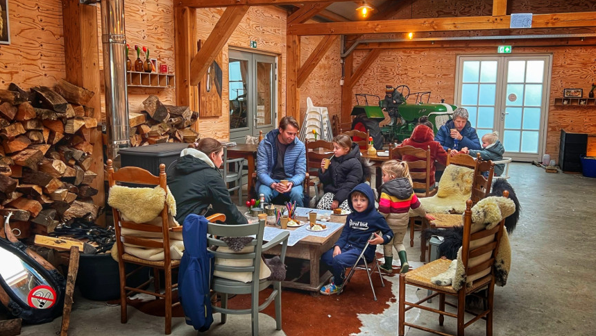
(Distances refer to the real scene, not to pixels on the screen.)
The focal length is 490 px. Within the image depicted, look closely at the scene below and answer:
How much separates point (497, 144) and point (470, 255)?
10.9 feet

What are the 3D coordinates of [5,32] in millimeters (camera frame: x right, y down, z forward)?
(-2374, -1101, 3981)

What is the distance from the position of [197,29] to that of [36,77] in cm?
269

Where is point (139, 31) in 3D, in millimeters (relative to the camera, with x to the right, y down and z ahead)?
(-1779, -1535, 5494)

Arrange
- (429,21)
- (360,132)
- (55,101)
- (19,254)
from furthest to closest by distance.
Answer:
(429,21), (360,132), (55,101), (19,254)

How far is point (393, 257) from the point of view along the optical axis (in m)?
4.54

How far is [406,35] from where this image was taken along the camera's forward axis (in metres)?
11.1

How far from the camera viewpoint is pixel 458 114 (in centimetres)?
585

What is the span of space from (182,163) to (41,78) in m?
1.93

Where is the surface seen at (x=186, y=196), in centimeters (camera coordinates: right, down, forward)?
(-73, 19, 324)

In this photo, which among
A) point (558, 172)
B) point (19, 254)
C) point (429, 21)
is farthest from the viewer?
point (558, 172)

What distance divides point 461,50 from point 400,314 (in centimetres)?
1006

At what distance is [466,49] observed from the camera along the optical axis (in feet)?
37.9

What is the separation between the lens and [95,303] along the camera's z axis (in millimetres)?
3454

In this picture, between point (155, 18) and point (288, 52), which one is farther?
point (288, 52)

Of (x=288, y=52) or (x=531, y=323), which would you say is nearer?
(x=531, y=323)

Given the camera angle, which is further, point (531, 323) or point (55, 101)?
point (55, 101)

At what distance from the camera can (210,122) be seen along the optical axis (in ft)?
22.7

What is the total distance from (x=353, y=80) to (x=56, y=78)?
29.4ft

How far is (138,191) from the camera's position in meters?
2.87

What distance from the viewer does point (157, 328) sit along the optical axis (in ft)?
10.1

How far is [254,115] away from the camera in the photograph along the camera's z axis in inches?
325

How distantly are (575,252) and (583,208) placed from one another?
229 centimetres
